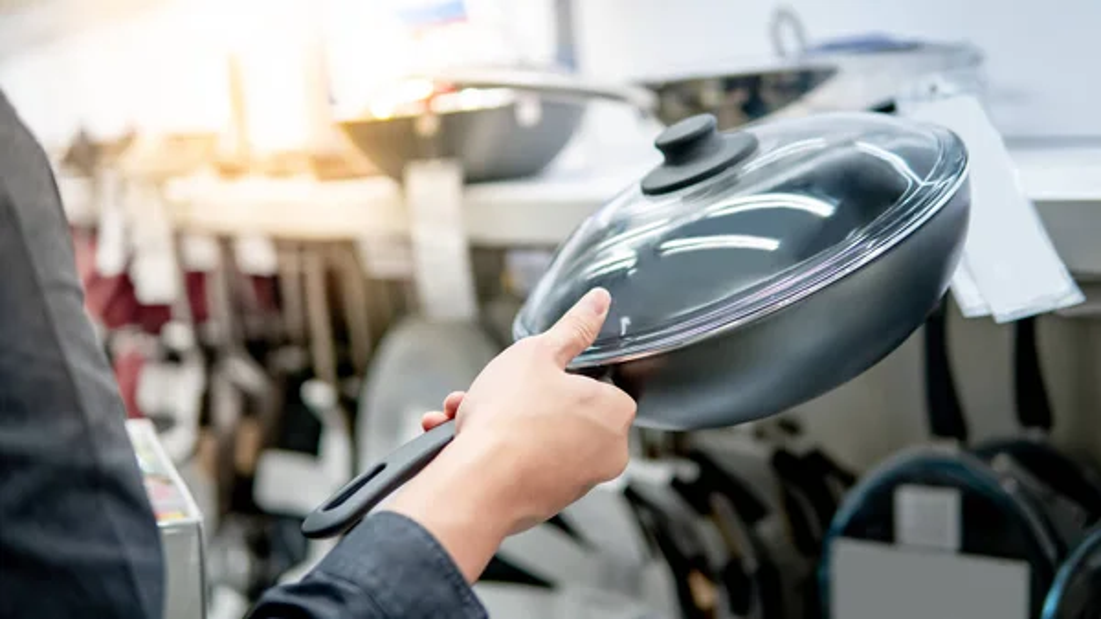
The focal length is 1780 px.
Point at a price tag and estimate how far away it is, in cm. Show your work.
Location: (999, 223)
Opposite edges: (951, 94), (1034, 313)
Span in pixels = √((1034 − 951)² + (313 − 94)²) = 234 px
Actual span ≈ 15.3 cm
Distance = focal length × actual span ÷ span in pixels = 1780 × 15.3 ÷ 234 = 116.4 cm
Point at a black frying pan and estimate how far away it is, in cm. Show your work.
Location: (782, 329)
Opposite edges: (309, 533), (969, 197)
Span in pixels = √((969 − 309)² + (533 − 197)²) = 741 px
Actual span ≈ 43.2 cm
Distance = focal length × actual span ÷ span in pixels = 1780 × 43.2 ÷ 741 = 103.8 cm
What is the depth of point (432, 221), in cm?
166.8
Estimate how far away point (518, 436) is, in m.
0.99
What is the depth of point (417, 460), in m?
1.00
